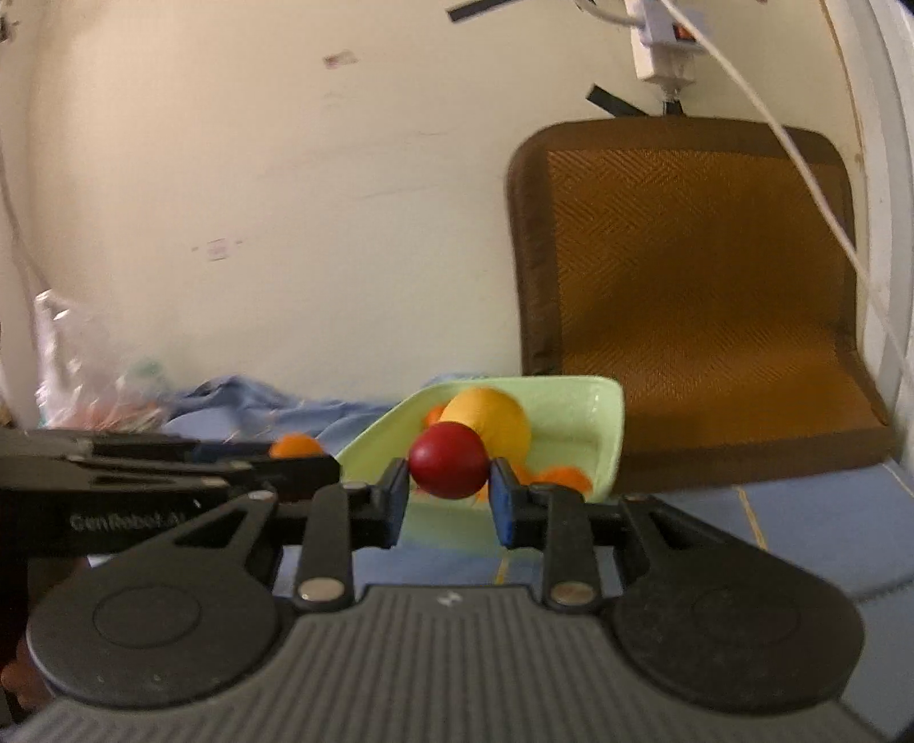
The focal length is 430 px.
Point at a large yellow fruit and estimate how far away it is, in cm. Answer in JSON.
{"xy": [493, 414], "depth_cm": 27.6}
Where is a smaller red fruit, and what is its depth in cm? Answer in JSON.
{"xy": [449, 460], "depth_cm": 13.3}
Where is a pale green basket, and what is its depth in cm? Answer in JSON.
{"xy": [576, 416], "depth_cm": 32.0}
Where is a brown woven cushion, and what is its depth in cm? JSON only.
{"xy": [680, 267], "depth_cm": 32.2}
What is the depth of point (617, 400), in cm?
27.0
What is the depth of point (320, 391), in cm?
48.0
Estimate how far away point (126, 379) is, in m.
0.443
